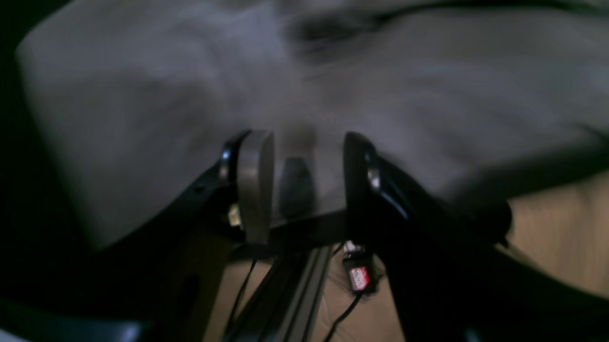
[INFO] the point at (599, 276) camera depth (inches): 26.2
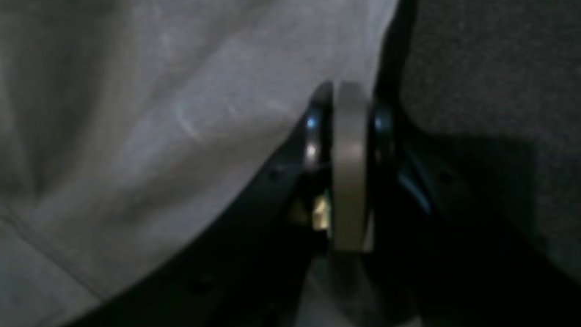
[INFO] the point at (97, 27) camera depth (inches): 5.6
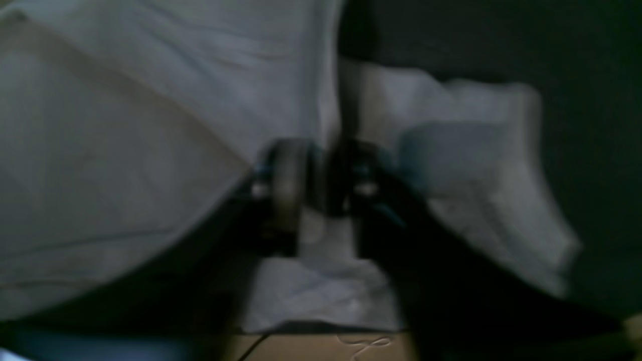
[INFO] the point at (592, 201) camera depth (inches): 5.0
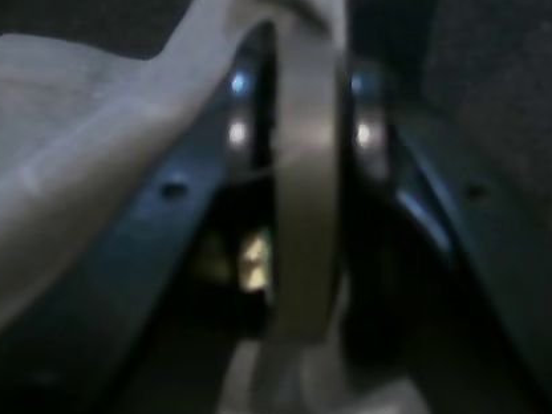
[INFO] the point at (495, 316) camera depth (inches): 2.6
